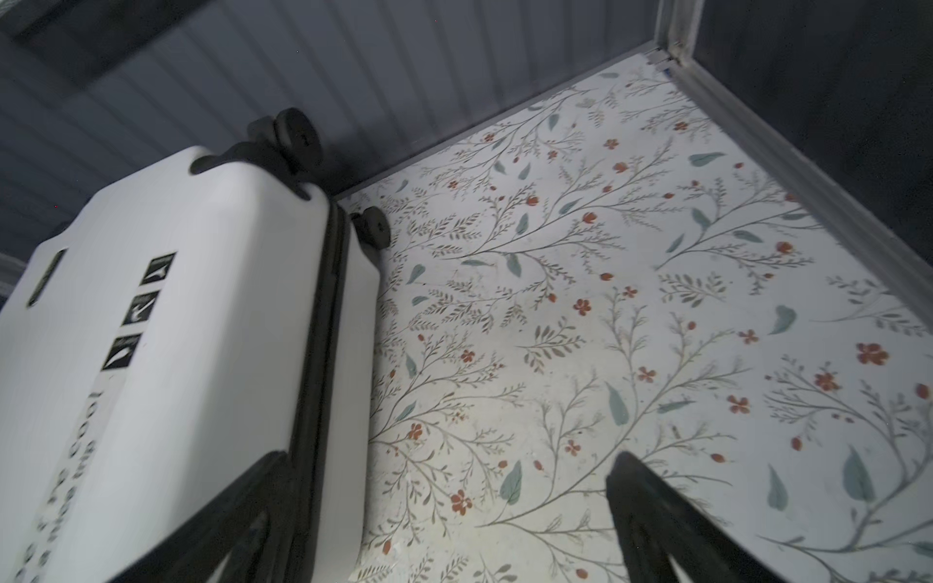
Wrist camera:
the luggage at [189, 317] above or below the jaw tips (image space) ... above
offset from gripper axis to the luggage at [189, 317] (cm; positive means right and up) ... [-16.1, -2.2]
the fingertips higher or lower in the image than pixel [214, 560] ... higher
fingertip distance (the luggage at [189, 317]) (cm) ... 19.9
